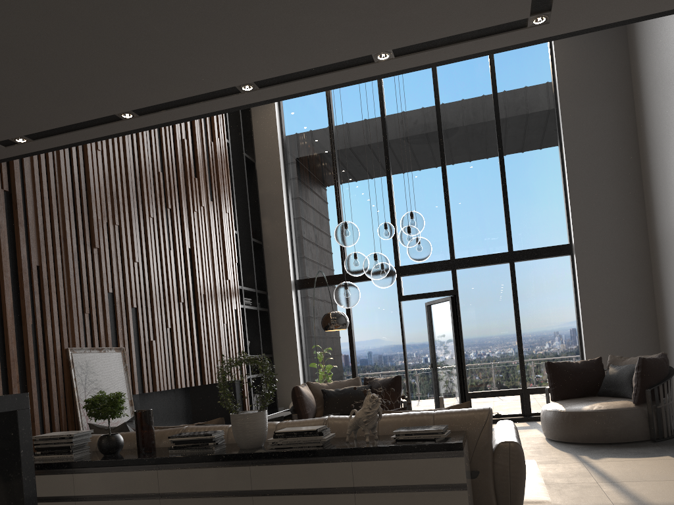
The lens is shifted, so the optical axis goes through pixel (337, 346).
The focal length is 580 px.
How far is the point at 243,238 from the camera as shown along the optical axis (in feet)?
29.6

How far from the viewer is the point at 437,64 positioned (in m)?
3.00

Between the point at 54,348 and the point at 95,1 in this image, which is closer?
the point at 95,1

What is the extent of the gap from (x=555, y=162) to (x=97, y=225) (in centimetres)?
655

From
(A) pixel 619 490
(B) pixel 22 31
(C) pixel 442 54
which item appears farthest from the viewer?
(A) pixel 619 490

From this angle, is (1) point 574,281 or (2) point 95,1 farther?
(1) point 574,281

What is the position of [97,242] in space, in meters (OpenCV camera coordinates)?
(-2.12, -0.92, 5.10)

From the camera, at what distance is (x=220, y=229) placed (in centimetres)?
758

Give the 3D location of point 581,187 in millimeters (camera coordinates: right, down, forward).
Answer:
(3465, -2248, 8163)

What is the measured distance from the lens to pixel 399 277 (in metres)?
9.02

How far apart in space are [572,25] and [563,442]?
4.75m

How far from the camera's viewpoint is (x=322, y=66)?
115 inches

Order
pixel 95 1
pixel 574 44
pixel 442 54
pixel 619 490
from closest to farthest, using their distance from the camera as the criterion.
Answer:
pixel 95 1, pixel 442 54, pixel 619 490, pixel 574 44

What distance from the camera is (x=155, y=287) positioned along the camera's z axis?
5974 millimetres

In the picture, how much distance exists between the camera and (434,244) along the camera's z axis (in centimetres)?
898

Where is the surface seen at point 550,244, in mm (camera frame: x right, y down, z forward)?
(3162, -1501, 8529)

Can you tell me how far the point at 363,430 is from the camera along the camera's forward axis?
3.13 m

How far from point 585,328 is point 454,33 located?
631 centimetres

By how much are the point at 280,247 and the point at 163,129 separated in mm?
3222

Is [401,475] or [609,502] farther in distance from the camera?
[609,502]

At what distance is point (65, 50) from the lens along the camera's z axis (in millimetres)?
2567

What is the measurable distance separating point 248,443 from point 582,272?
651 cm

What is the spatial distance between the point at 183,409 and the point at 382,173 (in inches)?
191
